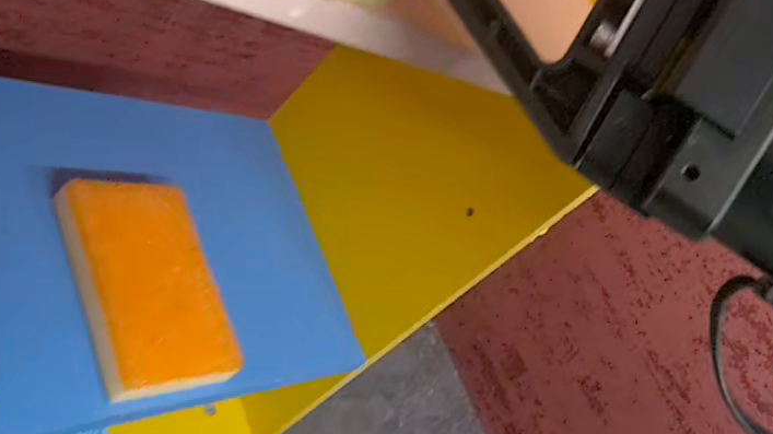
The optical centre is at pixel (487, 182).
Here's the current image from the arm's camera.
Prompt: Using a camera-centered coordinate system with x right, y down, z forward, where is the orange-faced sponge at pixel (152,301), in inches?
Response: (-6.9, 2.3, 15.5)

